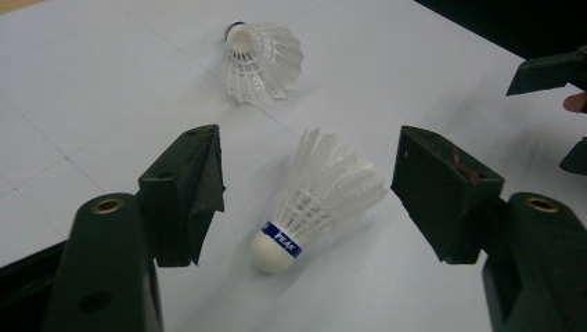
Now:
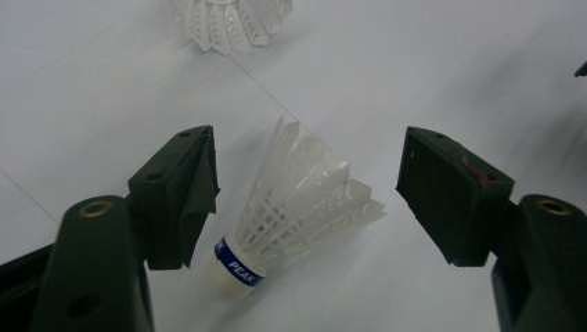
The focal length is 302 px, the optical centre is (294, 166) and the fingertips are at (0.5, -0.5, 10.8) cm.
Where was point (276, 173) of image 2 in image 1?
[304, 165]
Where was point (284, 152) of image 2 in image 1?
[309, 149]
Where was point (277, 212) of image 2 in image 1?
[309, 191]
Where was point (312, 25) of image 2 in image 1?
[316, 84]
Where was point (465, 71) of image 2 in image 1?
[435, 109]
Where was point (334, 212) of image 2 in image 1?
[350, 184]
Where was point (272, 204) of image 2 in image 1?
[304, 186]
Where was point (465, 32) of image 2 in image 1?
[430, 83]
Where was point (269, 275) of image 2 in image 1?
[304, 254]
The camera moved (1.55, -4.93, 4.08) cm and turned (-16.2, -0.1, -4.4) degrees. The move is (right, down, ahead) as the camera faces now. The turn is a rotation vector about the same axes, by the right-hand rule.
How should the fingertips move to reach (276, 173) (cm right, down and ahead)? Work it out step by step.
In image 1: (304, 165)
Lens distortion: small
Corrected for the turn = (304, 165) rotated by (16.2, 0.1, 4.4) degrees = (308, 78)
Shift in y = 78 − 173 = -95 px
Pixels from centre = 78 − 166 = -88 px
Depth = (focal length × move down − pixels from centre × move ahead) / shift = (302 × (-4.93) − (-88) × 4.08) / (-95) = (-1488.86 − (-359.04)) / (-95) = -1129.82 / (-95) = 11.9 cm
Right of the camera = (x − centre x) × depth / focal length = (276 − 294) × 11.9 / 302 = -0.7 cm
Down from the camera = (y − centre y) × depth / focal length = (173 − 166) × 11.9 / 302 = 0.3 cm
Offset = (right, down, depth) − fingertips = (-0.7, 0.3, 11.9) − (0.5, -0.5, 10.8) = (-1.2, 0.8, 1.1) cm
Is that point where the fingertips would close? maybe
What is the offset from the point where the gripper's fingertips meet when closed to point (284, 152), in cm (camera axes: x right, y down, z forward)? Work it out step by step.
In image 1: (309, 149)
Lens distortion: small
Corrected for the turn = (309, 149) rotated by (16.2, 0.1, 4.4) degrees = (315, 61)
Shift in y = 61 − 152 = -91 px
Pixels from centre = 61 − 166 = -105 px
Depth = (focal length × move down − pixels from centre × move ahead) / shift = (302 × (-4.93) − (-105) × 4.08) / (-91) = (-1488.86 − (-428.4)) / (-91) = -1060.46 / (-91) = 11.7 cm
Right of the camera = (x − centre x) × depth / focal length = (284 − 294) × 11.7 / 302 = -0.4 cm
Down from the camera = (y − centre y) × depth / focal length = (152 − 166) × 11.7 / 302 = -0.5 cm
Offset = (right, down, depth) − fingertips = (-0.4, -0.5, 11.7) − (0.5, -0.5, 10.8) = (-0.9, 0.0, 0.9) cm
Is that point where the fingertips would close? maybe
